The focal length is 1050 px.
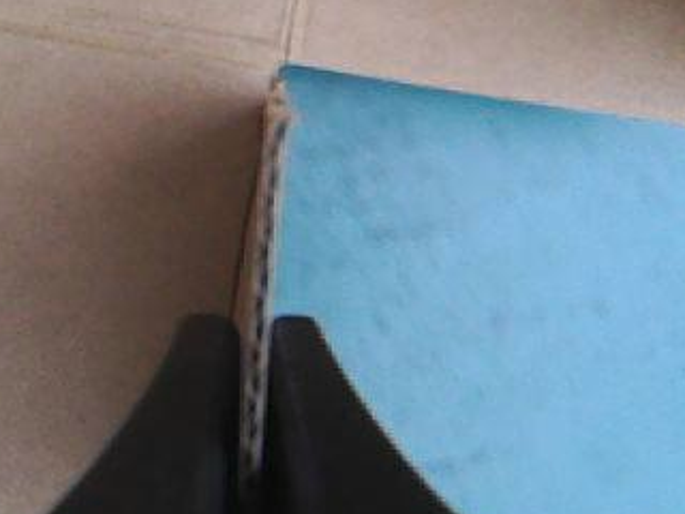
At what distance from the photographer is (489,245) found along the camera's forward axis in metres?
0.221

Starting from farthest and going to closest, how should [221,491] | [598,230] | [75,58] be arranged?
1. [598,230]
2. [75,58]
3. [221,491]

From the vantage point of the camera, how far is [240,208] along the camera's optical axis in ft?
0.677

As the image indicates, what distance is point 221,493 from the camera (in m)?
0.088

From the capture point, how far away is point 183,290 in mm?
206

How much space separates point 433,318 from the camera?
0.724 feet

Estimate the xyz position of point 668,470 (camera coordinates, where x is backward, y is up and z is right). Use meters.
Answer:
(-0.241, -0.044, 0.068)

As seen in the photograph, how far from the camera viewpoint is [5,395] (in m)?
0.203

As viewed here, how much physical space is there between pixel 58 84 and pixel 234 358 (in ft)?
0.343

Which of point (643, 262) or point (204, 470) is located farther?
point (643, 262)

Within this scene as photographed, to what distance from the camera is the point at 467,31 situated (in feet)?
0.696

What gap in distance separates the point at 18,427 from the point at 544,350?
0.107 meters

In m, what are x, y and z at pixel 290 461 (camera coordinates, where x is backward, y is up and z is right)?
(-0.091, -0.017, -0.004)

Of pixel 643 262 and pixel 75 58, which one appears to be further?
pixel 643 262

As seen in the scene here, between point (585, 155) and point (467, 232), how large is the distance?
3.0cm

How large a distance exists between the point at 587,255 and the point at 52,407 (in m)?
0.112

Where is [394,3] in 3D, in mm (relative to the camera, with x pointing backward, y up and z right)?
(-208, 50, 11)

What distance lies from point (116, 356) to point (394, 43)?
0.269ft

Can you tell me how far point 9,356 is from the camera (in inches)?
7.94

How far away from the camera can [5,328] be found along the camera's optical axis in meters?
0.200

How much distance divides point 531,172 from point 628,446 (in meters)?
0.062

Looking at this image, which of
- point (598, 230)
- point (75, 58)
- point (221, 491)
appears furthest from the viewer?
point (598, 230)

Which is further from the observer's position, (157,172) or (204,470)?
(157,172)
